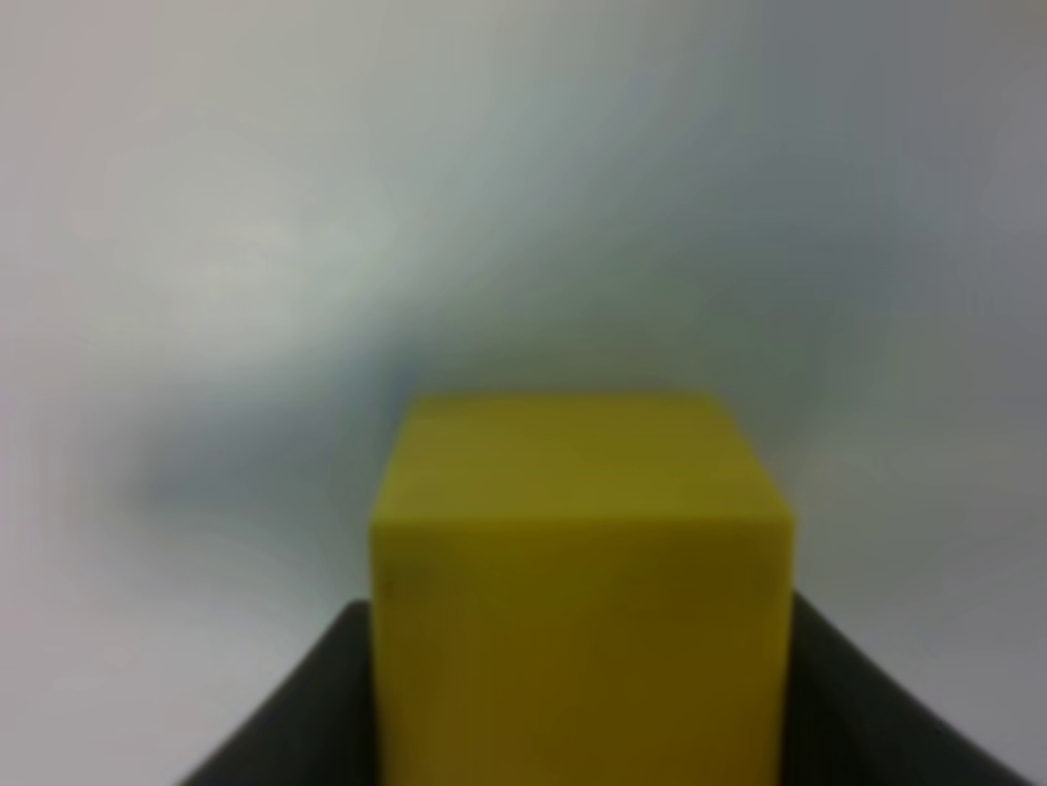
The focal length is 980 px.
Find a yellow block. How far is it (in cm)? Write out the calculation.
Pixel: (583, 552)
Endpoints: (373, 590), (790, 590)
Apparent size = 790 − 373 = 417 px
Physical size ≈ 4.1 cm
Depth = focal length × physical size ÷ apparent size = 980 × 4.1 ÷ 417 = 9.6 cm
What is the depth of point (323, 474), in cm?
13.0
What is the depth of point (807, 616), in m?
0.106
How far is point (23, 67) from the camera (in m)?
0.116
